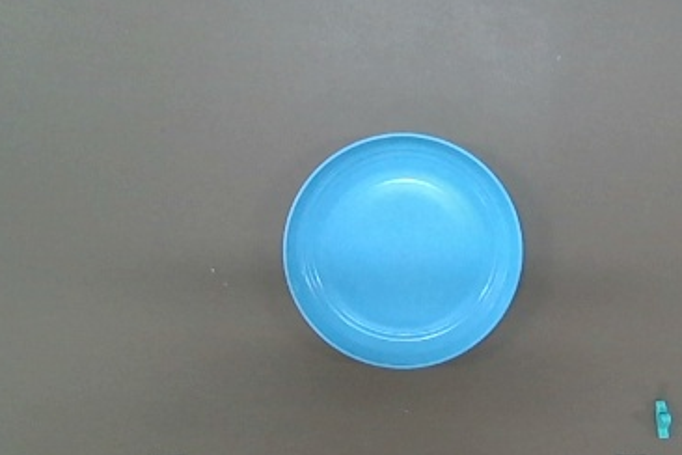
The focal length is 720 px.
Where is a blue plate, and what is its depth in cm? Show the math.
Location: (403, 234)
Edge pixels: (284, 251), (522, 251)
Size in pixels = 522 - 284 = 238 px
Physical size ≈ 19.7 cm
Distance = focal length · physical size / size in pixels = 720 · 19.7 / 238 = 59.6 cm
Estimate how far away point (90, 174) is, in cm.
60.8
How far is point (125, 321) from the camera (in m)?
0.622
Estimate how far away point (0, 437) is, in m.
0.630
